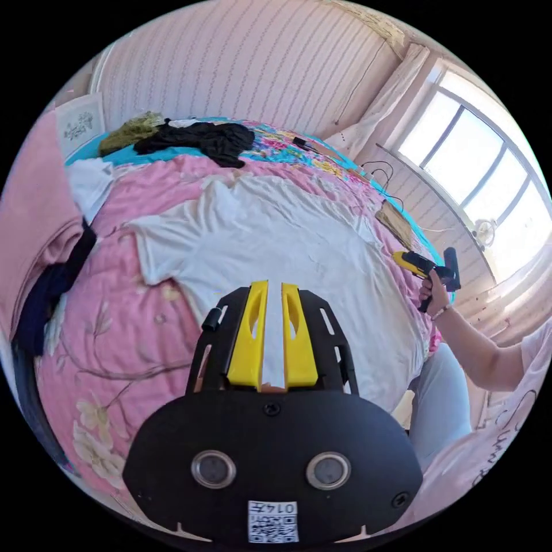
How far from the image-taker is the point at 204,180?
0.309 m

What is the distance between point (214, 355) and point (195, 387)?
1.7 cm

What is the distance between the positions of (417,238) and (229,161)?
0.924 meters

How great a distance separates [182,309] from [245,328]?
13.3 cm

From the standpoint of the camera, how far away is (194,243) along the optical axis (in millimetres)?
226

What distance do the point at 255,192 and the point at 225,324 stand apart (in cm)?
34.5

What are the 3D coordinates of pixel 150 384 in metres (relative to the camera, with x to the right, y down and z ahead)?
(-0.136, 0.111, 0.121)

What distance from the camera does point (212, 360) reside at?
0.213ft

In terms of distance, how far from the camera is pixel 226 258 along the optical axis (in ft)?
0.768

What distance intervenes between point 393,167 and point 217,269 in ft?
6.080

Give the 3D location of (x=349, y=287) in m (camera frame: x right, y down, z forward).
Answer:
(0.138, 0.010, 0.289)

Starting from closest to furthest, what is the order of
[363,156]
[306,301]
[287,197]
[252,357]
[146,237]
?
[252,357] → [306,301] → [146,237] → [287,197] → [363,156]

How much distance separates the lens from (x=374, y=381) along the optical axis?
20.4 cm

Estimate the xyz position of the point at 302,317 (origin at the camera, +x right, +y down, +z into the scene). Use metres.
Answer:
(0.014, 0.020, 0.089)

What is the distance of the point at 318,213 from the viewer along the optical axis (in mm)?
390

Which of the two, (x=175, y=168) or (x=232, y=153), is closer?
(x=175, y=168)

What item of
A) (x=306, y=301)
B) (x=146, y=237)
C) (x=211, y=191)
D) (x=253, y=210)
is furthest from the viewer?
(x=253, y=210)

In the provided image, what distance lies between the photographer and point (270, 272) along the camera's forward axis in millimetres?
251

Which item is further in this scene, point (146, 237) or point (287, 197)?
point (287, 197)

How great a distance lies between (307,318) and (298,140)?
44.33 inches

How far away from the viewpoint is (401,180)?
1.085 metres

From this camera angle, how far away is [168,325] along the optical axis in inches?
6.19
